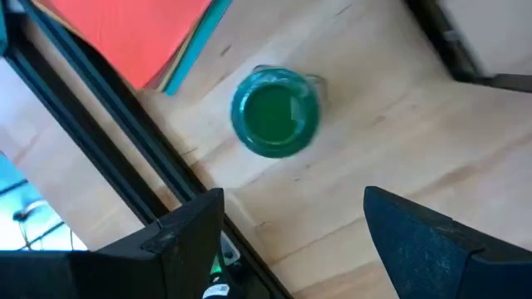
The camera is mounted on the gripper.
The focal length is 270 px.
Any idea how wide the green-lidded spice jar at (274, 112) is?
44 mm

Do you think the green-lidded spice jar at (274, 112) or the red flat square at (125, 33) is closer to the camera?
the green-lidded spice jar

